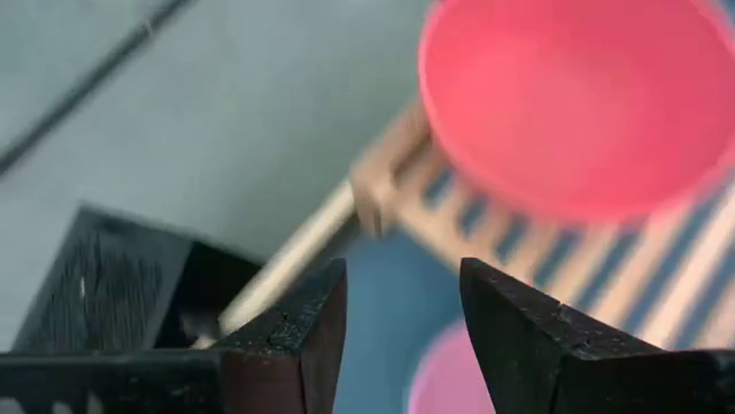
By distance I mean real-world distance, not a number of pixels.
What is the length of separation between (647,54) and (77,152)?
168.6cm

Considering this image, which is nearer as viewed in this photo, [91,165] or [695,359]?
[695,359]

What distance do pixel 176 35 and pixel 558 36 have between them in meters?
1.634

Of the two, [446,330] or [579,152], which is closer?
[579,152]

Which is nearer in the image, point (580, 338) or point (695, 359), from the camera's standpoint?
point (695, 359)

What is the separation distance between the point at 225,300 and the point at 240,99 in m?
0.867

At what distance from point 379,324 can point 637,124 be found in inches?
10.80

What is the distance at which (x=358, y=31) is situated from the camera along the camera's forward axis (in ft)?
4.742

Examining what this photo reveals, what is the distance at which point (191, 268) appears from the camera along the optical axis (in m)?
0.687

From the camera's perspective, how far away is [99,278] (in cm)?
66.9

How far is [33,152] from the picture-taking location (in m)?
1.360

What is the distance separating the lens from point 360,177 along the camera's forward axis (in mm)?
238

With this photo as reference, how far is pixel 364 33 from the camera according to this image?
144.1cm

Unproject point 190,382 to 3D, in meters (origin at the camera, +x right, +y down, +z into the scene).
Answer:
(-0.017, 0.016, 0.035)

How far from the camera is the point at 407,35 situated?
1.431 m

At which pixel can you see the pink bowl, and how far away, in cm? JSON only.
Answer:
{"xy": [574, 104], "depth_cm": 25.1}

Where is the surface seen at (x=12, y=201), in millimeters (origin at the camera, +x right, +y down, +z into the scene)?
(-1275, -30, 1310)

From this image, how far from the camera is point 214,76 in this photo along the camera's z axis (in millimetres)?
1416
